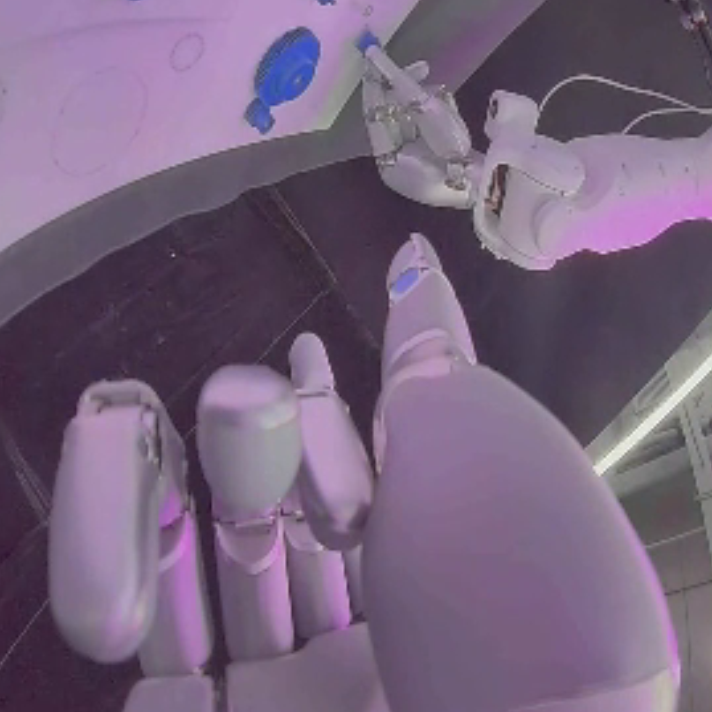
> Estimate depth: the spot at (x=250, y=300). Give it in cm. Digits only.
81
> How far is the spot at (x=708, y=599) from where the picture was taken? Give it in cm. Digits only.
132
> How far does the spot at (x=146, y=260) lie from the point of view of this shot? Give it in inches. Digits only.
25
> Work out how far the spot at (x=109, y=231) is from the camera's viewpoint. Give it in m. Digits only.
0.26
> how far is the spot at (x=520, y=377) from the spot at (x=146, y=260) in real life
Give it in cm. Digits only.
97
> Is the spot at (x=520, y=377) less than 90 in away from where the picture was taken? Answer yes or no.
Yes
